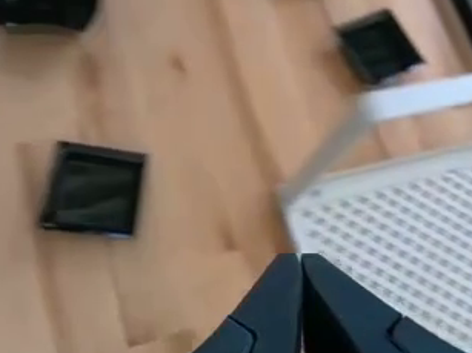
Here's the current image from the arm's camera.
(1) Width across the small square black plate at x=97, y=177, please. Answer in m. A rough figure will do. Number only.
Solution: 0.06
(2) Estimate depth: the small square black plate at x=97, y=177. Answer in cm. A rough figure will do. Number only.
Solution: 34
